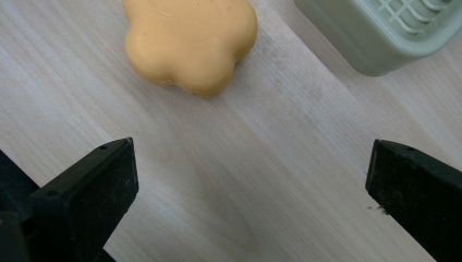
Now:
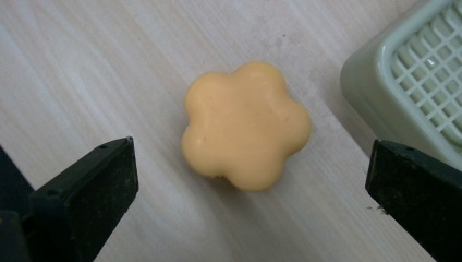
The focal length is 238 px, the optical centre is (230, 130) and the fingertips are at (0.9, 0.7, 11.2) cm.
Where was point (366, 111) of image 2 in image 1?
[318, 16]
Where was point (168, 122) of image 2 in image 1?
[116, 43]
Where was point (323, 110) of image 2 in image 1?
[275, 21]
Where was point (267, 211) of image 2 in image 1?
[223, 120]
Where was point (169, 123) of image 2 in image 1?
[117, 45]
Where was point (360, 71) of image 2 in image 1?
out of view
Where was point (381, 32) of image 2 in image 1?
out of view
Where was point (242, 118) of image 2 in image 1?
[182, 10]
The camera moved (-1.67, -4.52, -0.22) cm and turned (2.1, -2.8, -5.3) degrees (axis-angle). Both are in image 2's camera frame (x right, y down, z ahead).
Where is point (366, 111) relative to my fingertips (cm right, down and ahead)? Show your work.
In image 1: (318, 16)
Lens distortion: small
Without the rotation = (318, 16) rotated by (-2.1, 2.8, 5.3) degrees = (340, 33)
Shift in y = 33 - 111 = -78 px
Pixels from centre = 33 - 130 = -97 px
Depth = (focal length × move down - pixels from centre × move ahead) / shift = (238 × (-4.52) - (-97) × (-0.22)) / (-78) = (-1075.76 - 21.34) / (-78) = -1097.1 / (-78) = 14.1 cm
Right of the camera = (x - centre x) × depth / focal length = (366 - 230) × 14.1 / 238 = 8.1 cm
Down from the camera = (y - centre y) × depth / focal length = (111 - 130) × 14.1 / 238 = -1.1 cm
From the fingertips = (right, down, depth) - fingertips = (8.1, -1.1, 14.1) - (0.9, 0.7, 11.2) = (7.2, -1.8, 2.9) cm
Would closing now pinch that exact spot? no
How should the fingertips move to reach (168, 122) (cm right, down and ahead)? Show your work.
In image 1: (116, 43)
Lens distortion: small
Without the rotation = (116, 43) rotated by (-2.1, 2.8, 5.3) degrees = (139, 45)
Shift in y = 45 - 122 = -77 px
Pixels from centre = 45 - 130 = -85 px
Depth = (focal length × move down - pixels from centre × move ahead) / shift = (238 × (-4.52) - (-85) × (-0.22)) / (-77) = (-1075.76 - 18.7) / (-77) = -1094.46 / (-77) = 14.2 cm
Right of the camera = (x - centre x) × depth / focal length = (168 - 230) × 14.2 / 238 = -3.7 cm
Down from the camera = (y - centre y) × depth / focal length = (122 - 130) × 14.2 / 238 = -0.5 cm
From the fingertips = (right, down, depth) - fingertips = (-3.7, -0.5, 14.2) - (0.9, 0.7, 11.2) = (-4.6, -1.2, 3.0) cm
Would closing now pinch that exact spot? no
